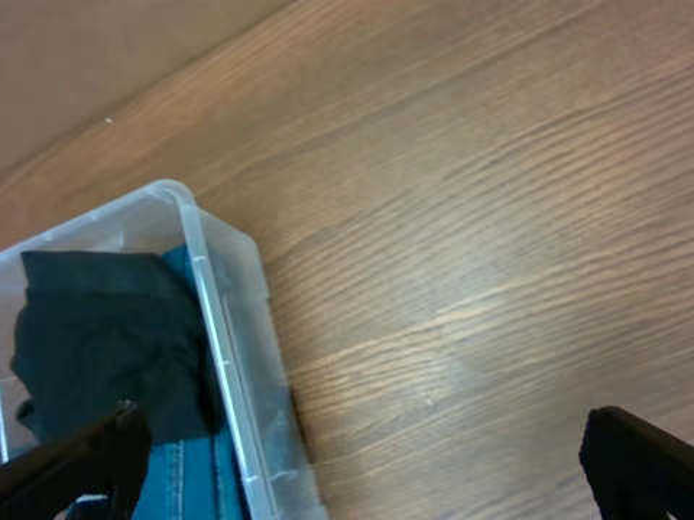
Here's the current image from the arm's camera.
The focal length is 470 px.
The z-distance from the camera to the spot at <566, 309> is 395 mm.
Between the spot at <5, 379> and the spot at <216, 399>, the one that comes first in depth is the spot at <216, 399>.
The z-distance from the camera to the spot at <457, 260> is 429 mm.
The z-distance from the camera to the spot at <263, 358> is 436 mm.
The direct distance between the spot at <470, 176> and the spot at <5, 379> works out to 484 mm.
